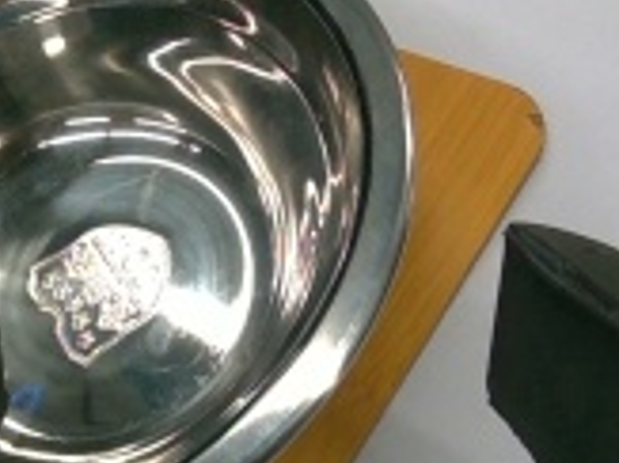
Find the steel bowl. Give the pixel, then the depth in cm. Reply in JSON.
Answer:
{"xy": [39, 233], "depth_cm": 18.5}

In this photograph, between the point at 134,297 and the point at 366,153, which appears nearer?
the point at 366,153

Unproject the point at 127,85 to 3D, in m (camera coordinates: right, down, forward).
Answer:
(-0.042, -0.034, 0.186)

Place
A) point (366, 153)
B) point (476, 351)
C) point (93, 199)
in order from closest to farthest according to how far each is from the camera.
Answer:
point (366, 153)
point (476, 351)
point (93, 199)

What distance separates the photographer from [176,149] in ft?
0.611

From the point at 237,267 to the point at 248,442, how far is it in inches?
2.64

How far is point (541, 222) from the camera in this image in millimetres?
175

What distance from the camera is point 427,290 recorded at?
0.550 feet

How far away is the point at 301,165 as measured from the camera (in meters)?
0.165

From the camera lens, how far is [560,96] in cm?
18.9

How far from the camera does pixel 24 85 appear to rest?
0.609 feet

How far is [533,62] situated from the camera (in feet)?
0.639

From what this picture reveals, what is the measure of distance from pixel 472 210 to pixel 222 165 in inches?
2.10

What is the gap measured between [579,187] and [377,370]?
57 millimetres

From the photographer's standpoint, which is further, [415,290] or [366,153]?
[415,290]

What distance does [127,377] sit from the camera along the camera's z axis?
0.545 ft

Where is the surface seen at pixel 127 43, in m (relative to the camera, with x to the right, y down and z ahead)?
(-0.041, -0.043, 0.183)

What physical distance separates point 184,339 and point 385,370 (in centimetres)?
4.1
